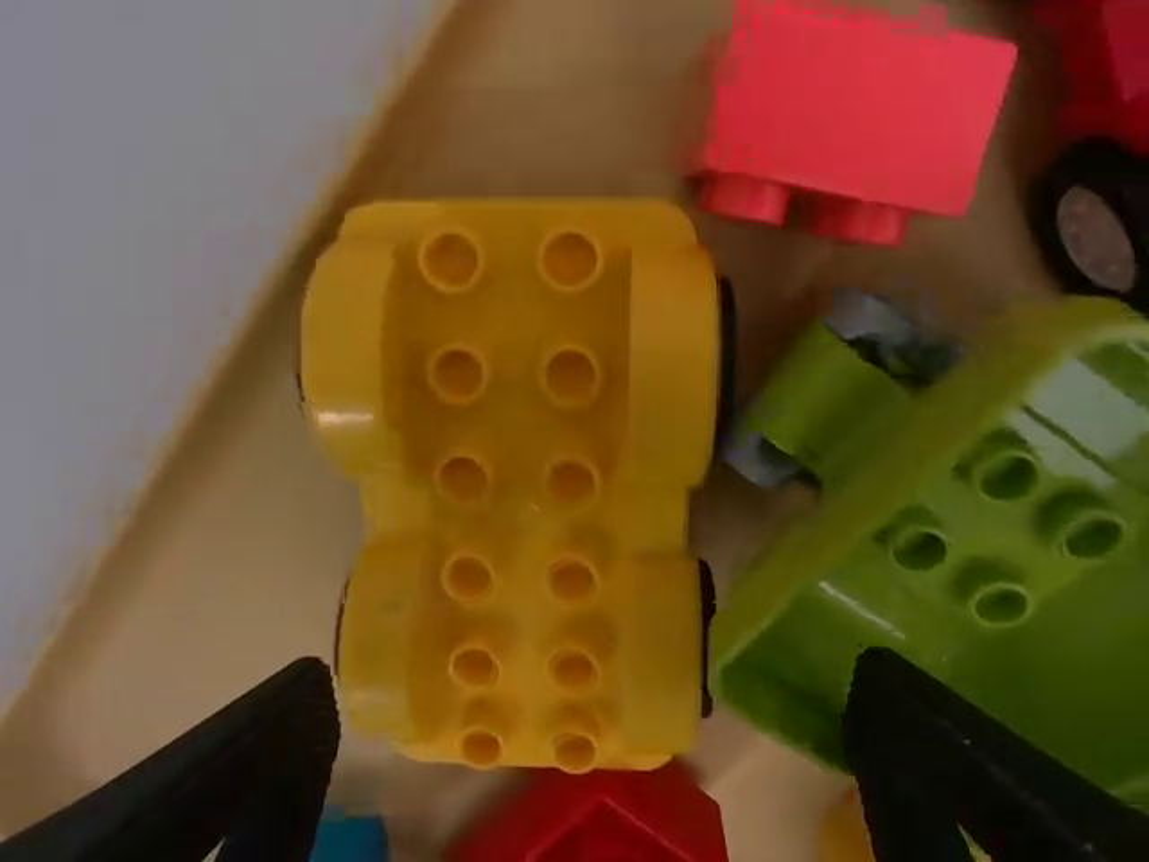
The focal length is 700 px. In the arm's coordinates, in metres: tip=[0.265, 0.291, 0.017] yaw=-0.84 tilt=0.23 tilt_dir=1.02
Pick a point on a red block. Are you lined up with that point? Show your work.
Red block: pixel (611, 821)
Spot straight below the gripper: (598, 648)
Gap right in the picture ~ 0.002 m
Gap up in the picture ~ -0.045 m
Picture right, in the arm's axes = (cos(yaw), sin(yaw)) = (cos(-0.84), sin(-0.84)) = (0.667, -0.745)
Picture up, in the arm's axes = (-sin(yaw), cos(yaw)) = (0.745, 0.667)
Move = gap right * picture right + gap up * picture up = 0.002 * (0.667, -0.745) + (-0.045) * (0.745, 0.667) = (-0.032, -0.032) m
Goal = tip + move = (0.265, 0.291) + (-0.032, -0.032) = (0.233, 0.259) m
Length of the move = sqrt((-0.032)**2 + (-0.032)**2) = 0.045 m
Lined up (within 0.02 m)? 0.045 >= 0.02, so no
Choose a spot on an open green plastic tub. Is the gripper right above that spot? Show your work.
Open green plastic tub: pixel (1033, 618)
Spot straight below the gripper: (598, 648)
Gap right in the picture ~ 0.063 m
Gap up in the picture ~ 0.007 m
Picture right, in the arm's axes = (cos(yaw), sin(yaw)) = (cos(-0.84), sin(-0.84)) = (0.667, -0.745)
Picture up, in the arm's axes = (-sin(yaw), cos(yaw)) = (0.745, 0.667)
Move = gap right * picture right + gap up * picture up = 0.063 * (0.667, -0.745) + 0.007 * (0.745, 0.667) = (0.047, -0.042) m
Goal = tip + move = (0.265, 0.291) + (0.047, -0.042) = (0.312, 0.249) m
Length of the move = sqrt(0.047**2 + (-0.042)**2) = 0.063 m
Lined up (within 0.02 m)? 0.063 >= 0.02, so no
